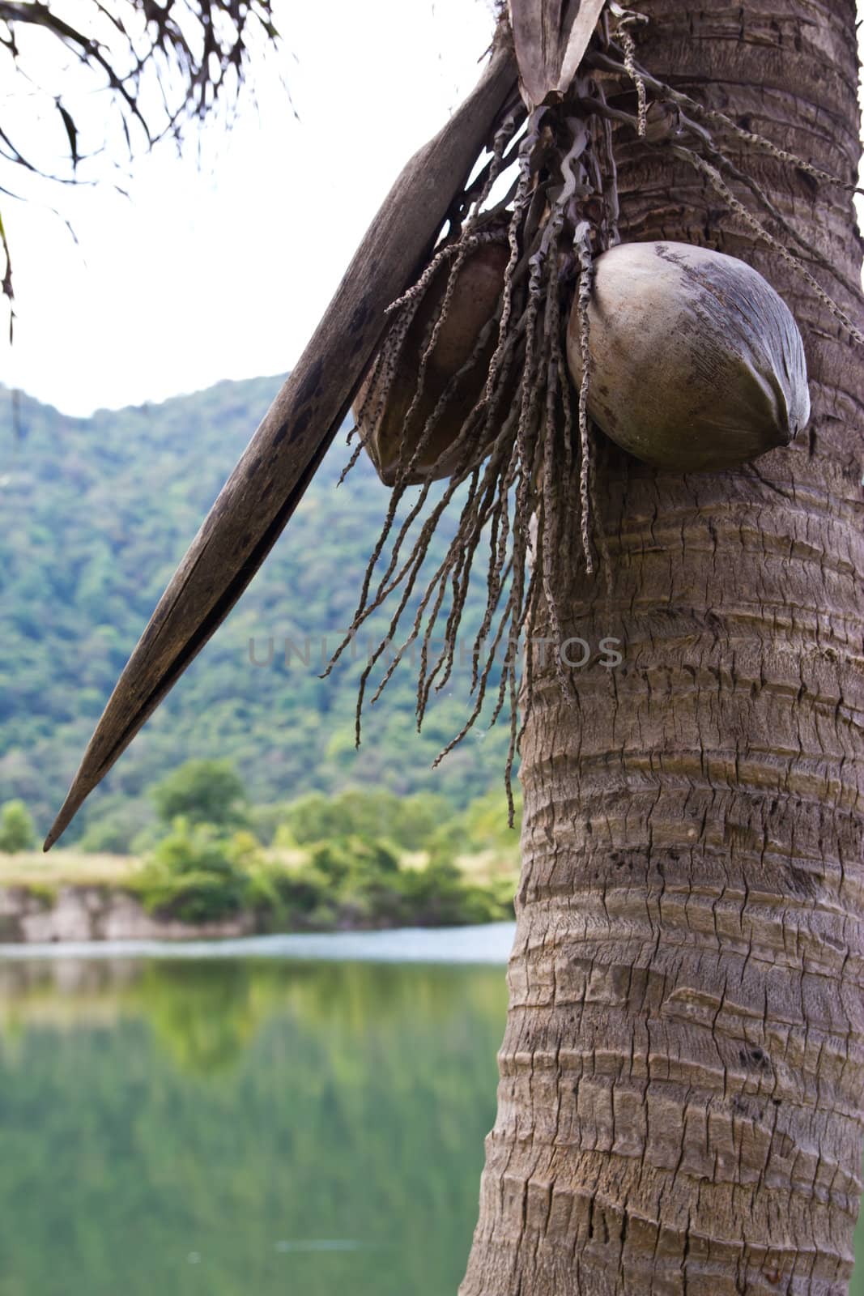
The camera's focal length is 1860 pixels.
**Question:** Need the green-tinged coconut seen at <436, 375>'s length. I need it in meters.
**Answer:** 0.24

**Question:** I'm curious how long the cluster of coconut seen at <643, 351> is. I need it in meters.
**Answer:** 0.36

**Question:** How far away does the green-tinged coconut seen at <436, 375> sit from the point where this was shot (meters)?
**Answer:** 1.69

